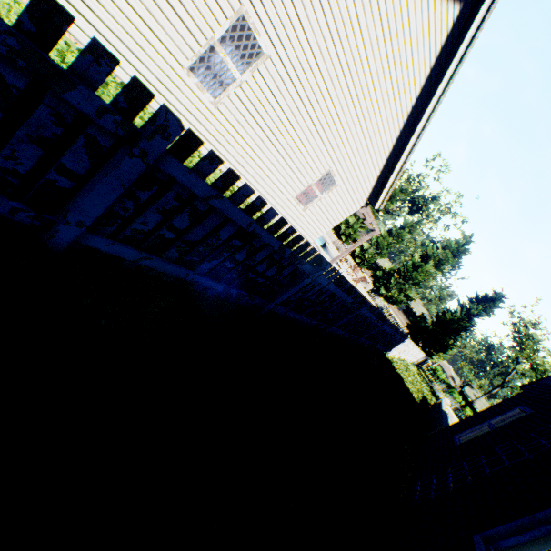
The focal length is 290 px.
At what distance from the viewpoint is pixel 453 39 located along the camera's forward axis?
295 inches

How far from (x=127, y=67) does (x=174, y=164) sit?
4.99 m

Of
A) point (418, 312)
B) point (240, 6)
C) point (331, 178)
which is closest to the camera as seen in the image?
point (240, 6)

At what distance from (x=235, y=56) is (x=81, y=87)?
239 inches

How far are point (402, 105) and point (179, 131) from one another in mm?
9136

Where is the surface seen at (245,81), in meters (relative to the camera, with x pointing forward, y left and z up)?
(6.24, 0.63, 4.19)

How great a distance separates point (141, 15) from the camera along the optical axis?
4762 millimetres

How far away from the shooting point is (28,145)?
4.88 feet

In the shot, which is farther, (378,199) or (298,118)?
(378,199)

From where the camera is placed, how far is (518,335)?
46.3 m

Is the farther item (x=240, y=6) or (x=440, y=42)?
(x=440, y=42)

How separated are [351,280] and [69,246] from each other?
990 inches

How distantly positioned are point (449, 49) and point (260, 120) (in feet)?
18.0

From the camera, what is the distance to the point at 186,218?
2310 millimetres

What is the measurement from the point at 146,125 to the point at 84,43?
493 cm

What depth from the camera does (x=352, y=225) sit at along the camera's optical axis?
40448mm

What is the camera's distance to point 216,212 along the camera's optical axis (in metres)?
2.39

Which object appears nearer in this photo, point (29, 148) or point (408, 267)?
point (29, 148)

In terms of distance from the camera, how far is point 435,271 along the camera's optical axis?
1376 inches

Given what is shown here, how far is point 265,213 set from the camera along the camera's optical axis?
2654 millimetres

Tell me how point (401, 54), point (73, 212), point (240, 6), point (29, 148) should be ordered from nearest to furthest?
point (29, 148) < point (73, 212) < point (240, 6) < point (401, 54)

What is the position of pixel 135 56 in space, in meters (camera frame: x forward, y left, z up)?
(5.15, 2.49, 3.91)

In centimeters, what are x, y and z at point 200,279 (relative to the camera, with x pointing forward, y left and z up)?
(297, 76, -4)
